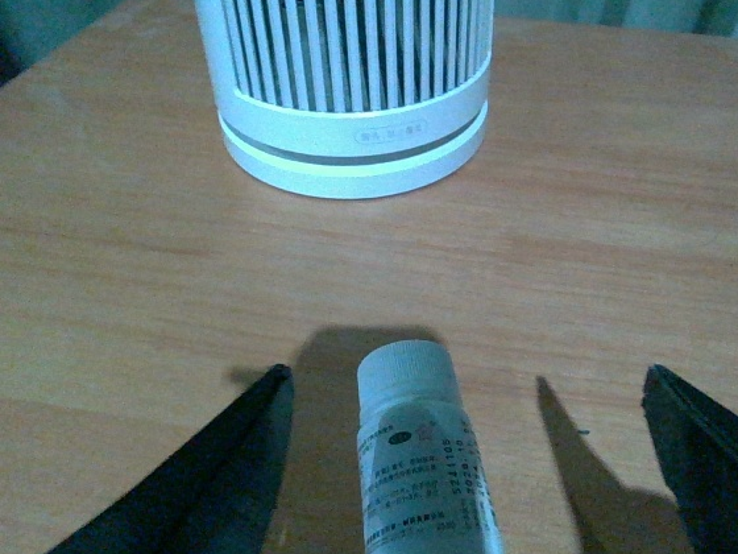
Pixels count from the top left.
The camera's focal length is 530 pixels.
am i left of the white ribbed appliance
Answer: No
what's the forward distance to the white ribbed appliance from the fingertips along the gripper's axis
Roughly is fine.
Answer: Roughly 126 mm.
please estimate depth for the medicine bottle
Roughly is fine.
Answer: About 116 mm from the camera.
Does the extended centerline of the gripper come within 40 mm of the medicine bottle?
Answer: Yes
